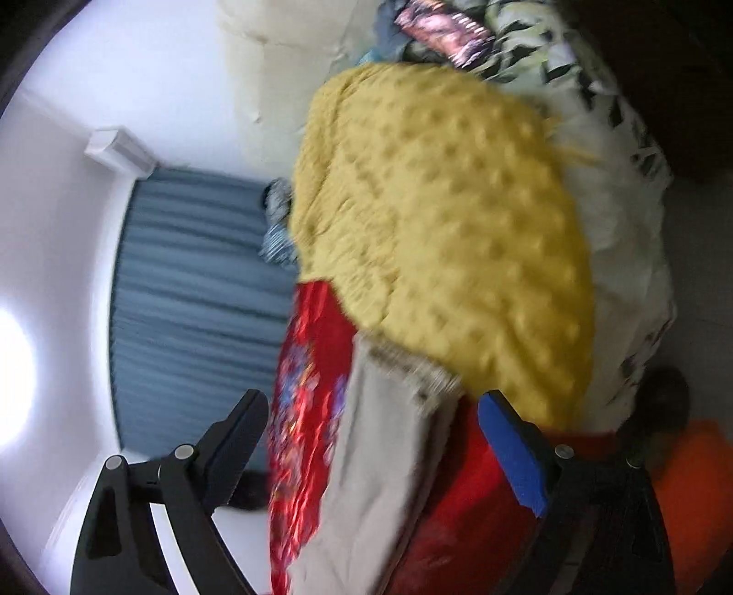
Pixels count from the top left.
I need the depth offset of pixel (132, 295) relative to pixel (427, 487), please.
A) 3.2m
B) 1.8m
B
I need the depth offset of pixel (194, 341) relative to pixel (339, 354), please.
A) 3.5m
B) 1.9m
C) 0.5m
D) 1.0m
B
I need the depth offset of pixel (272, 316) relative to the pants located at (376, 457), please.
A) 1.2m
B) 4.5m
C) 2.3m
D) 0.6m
C
